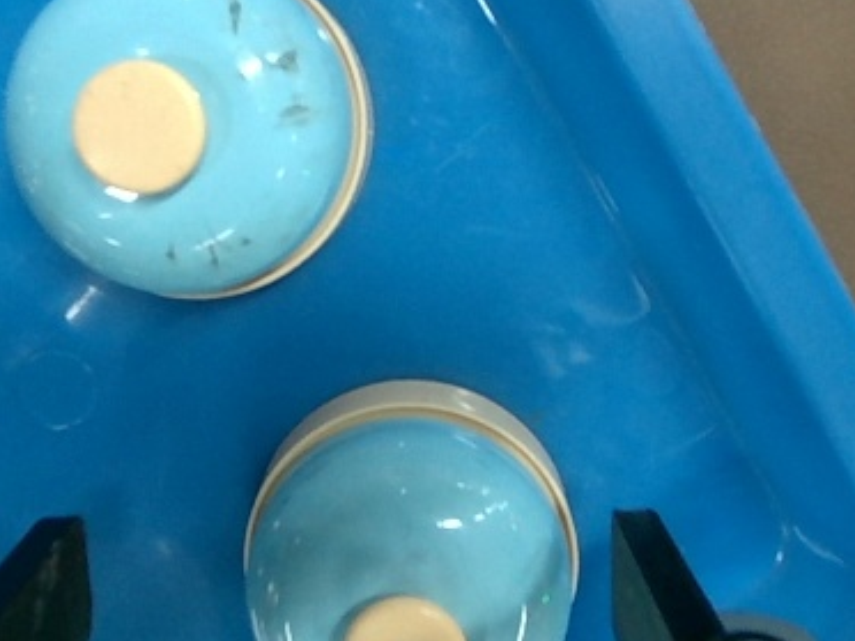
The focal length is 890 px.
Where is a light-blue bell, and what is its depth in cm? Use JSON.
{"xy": [407, 582], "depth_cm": 14.1}
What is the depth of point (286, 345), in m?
0.178
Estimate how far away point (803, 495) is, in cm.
16.4
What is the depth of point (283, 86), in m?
0.139
